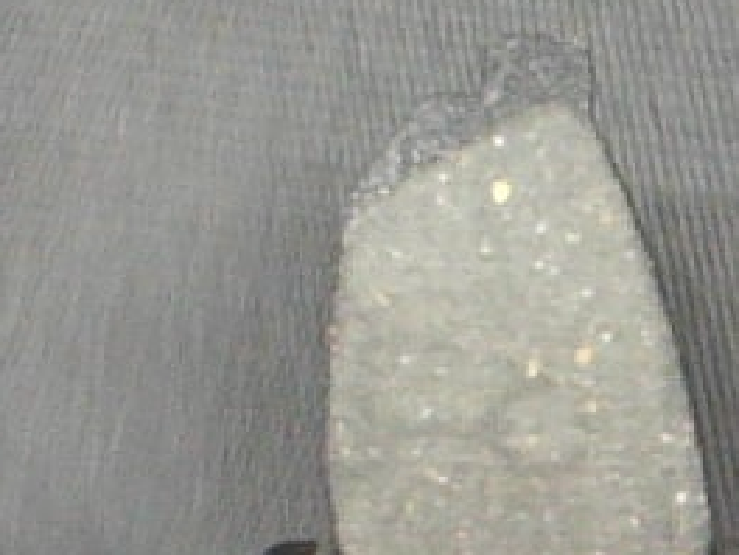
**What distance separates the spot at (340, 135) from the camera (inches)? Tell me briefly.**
In camera coordinates, the spot at (340, 135) has a depth of 7.1 inches.

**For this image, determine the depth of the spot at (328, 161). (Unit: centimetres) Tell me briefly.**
In camera coordinates, the spot at (328, 161) has a depth of 18.1 centimetres.

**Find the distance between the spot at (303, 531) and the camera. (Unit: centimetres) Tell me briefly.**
The distance from the camera to the spot at (303, 531) is 18.0 centimetres.

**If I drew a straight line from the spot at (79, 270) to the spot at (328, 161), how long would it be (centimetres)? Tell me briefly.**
The spot at (79, 270) and the spot at (328, 161) are 3.8 centimetres apart.

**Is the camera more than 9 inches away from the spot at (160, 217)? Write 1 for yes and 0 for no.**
0

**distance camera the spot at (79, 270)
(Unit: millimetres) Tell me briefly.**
The distance between the lens and the spot at (79, 270) is 192 millimetres.

